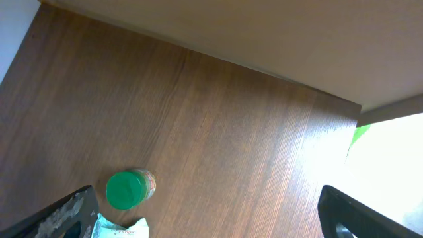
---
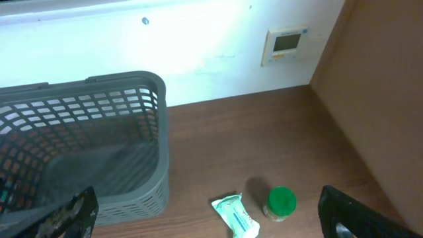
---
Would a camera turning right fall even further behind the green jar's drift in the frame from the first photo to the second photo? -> no
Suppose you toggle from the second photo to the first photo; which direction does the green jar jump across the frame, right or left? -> left
